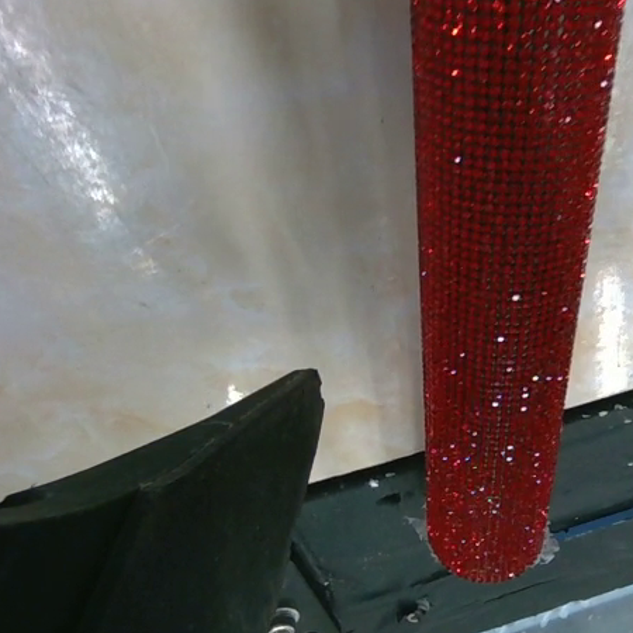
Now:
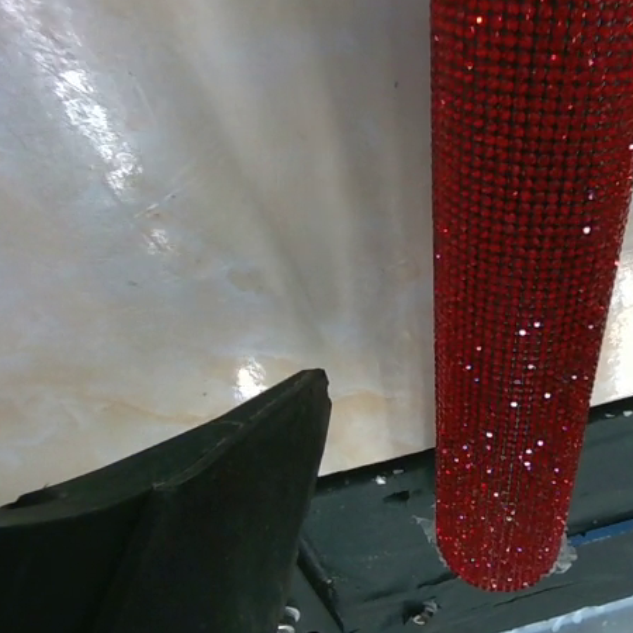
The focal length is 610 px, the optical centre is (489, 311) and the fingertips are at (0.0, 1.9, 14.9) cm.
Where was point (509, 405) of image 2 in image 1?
[491, 406]
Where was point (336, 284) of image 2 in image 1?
[331, 301]
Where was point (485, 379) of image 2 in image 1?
[468, 382]
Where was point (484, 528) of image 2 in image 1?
[472, 521]
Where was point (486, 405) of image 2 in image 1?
[470, 406]
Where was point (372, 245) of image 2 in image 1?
[363, 264]
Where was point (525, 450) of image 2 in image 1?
[507, 447]
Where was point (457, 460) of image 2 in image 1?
[445, 459]
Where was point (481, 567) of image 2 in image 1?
[470, 559]
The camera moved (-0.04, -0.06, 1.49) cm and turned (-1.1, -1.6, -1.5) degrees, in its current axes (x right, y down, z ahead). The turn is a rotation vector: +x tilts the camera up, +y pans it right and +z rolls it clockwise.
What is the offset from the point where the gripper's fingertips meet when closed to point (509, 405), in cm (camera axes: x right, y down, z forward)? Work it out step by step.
Match in image 1: (491, 406)
Lens distortion: small, but the parallax is too slight for a reliable depth
Depth by eye ≈ 13.1 cm
Right of the camera = (x - centre x) × depth / focal length = (509 - 489) × 13.1 / 610 = 0.4 cm
Down from the camera = (y - centre y) × depth / focal length = (405 - 311) × 13.1 / 610 = 2.0 cm
Offset = (right, down, depth) - fingertips = (0.4, 2.0, 13.1) - (0.0, 1.9, 14.9) = (0.4, 0.1, -1.8) cm
Is that point where the fingertips would close? maybe
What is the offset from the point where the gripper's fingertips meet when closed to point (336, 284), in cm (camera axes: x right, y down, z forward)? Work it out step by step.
Match in image 1: (331, 301)
Lens distortion: small
With the camera's turn undone = (331, 301) rotated by (1.1, 1.6, 1.5) degrees = (349, 286)
Parallax in x = 349 - 336 = 13 px
Pixels from centre = 349 - 489 = -140 px
Depth = (focal length × move right - pixels from centre × move ahead) / parallax = (610 × (-0.04) - (-140) × 1.49) / 13 = (-24.4 - (-208.6)) / 13 = 184.2 / 13 = 14.2 cm
Right of the camera = (x - centre x) × depth / focal length = (336 - 489) × 14.2 / 610 = -3.6 cm
Down from the camera = (y - centre y) × depth / focal length = (284 - 311) × 14.2 / 610 = -0.6 cm
Offset = (right, down, depth) - fingertips = (-3.6, -0.6, 14.2) - (0.0, 1.9, 14.9) = (-3.6, -2.5, -0.7) cm
Is that point where the fingertips would close? no
